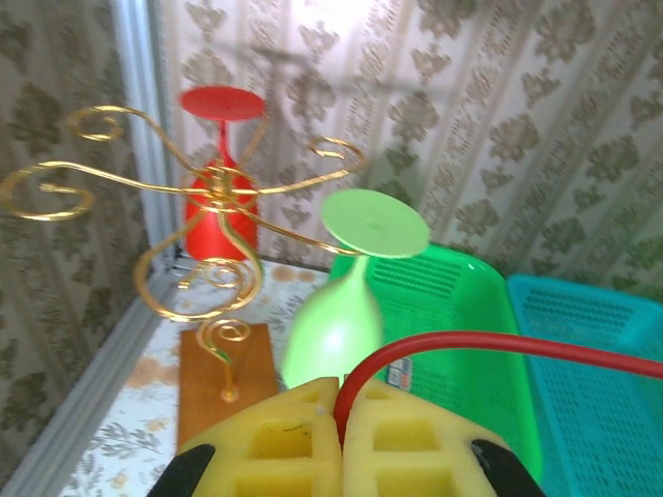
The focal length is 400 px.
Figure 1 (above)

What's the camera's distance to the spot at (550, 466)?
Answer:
approximately 16.7 inches
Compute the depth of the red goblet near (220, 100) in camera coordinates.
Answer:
approximately 14.3 inches
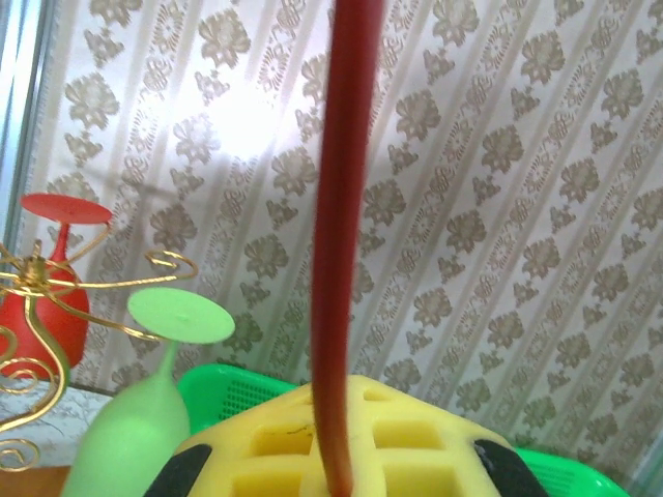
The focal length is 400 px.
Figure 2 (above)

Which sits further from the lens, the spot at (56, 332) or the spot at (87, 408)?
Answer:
the spot at (87, 408)
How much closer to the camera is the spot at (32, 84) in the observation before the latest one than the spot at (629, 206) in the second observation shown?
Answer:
10.8 inches
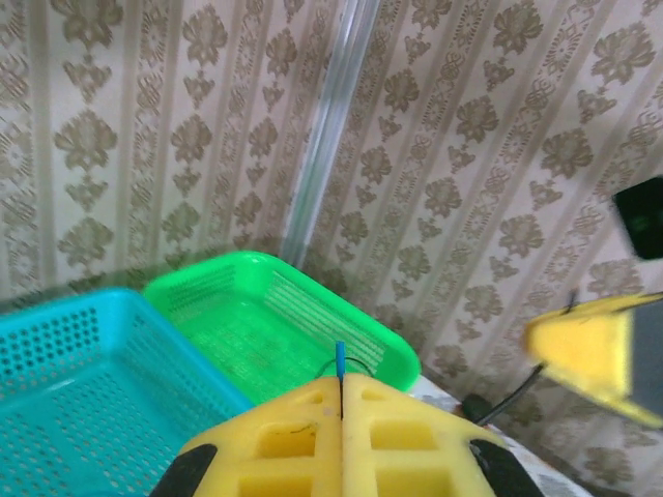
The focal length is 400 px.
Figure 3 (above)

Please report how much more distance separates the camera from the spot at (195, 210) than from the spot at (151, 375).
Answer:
approximately 5.0 inches
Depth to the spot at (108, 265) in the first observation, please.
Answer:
approximately 22.2 inches
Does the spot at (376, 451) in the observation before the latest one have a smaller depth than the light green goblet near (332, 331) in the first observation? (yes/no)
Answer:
yes
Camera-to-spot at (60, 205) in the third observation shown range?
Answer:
approximately 18.5 inches
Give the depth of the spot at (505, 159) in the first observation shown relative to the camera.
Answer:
approximately 22.4 inches
